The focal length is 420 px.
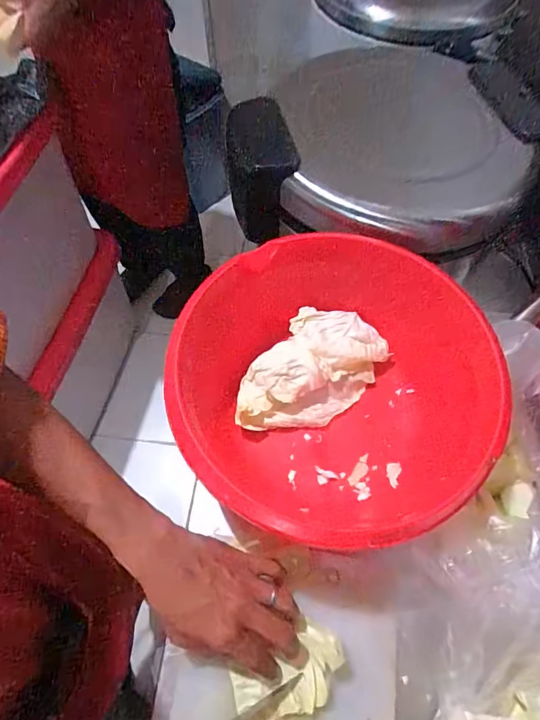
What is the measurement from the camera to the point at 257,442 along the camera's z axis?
465 mm

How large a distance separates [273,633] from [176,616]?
0.08m

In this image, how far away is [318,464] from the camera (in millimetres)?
464

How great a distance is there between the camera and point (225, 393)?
18.38 inches

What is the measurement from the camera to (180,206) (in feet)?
4.38

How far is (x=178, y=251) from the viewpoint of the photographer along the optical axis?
1549mm

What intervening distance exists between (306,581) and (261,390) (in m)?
0.20

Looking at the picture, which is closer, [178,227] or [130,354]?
[178,227]

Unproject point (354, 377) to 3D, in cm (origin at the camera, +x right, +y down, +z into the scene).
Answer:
(10.0, 2.1, 49.3)

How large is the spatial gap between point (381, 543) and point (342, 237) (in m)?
0.32

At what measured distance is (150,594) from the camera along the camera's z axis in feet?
1.07

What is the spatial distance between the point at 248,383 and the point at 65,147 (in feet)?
3.01

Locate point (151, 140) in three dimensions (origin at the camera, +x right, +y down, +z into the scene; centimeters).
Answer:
(-27.9, -51.8, 98.2)

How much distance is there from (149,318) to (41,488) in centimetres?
138.3

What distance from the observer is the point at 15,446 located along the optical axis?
321 millimetres

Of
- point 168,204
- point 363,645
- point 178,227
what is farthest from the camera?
point 178,227

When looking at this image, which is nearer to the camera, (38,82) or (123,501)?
(123,501)

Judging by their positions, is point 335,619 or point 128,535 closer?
point 128,535

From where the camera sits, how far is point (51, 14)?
25.19 inches

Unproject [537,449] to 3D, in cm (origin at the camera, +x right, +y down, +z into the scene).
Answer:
(26.3, 8.8, 41.0)

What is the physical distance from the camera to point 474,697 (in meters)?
0.31

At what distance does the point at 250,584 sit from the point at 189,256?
4.522 ft

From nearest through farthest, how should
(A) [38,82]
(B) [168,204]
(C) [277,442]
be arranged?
(C) [277,442] < (A) [38,82] < (B) [168,204]
